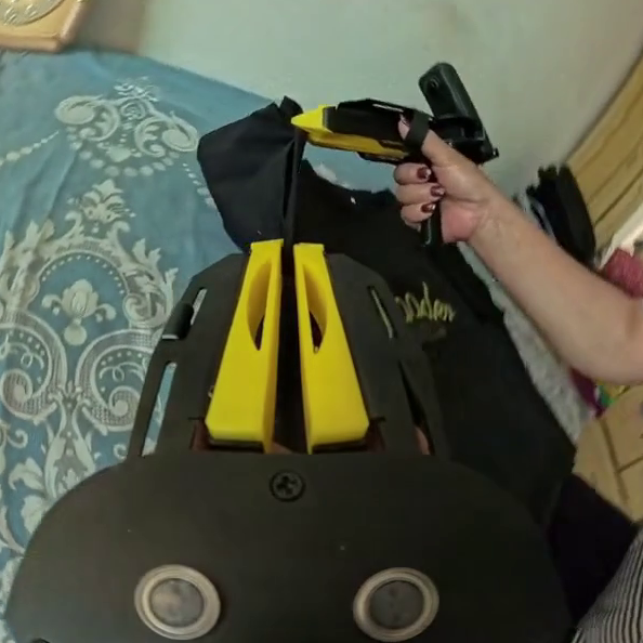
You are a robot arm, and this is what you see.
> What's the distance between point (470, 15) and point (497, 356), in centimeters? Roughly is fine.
93
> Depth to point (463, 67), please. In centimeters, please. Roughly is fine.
69
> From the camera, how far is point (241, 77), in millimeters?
579
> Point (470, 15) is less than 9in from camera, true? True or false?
false
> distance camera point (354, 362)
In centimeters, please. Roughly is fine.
8
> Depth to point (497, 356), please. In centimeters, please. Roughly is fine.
54
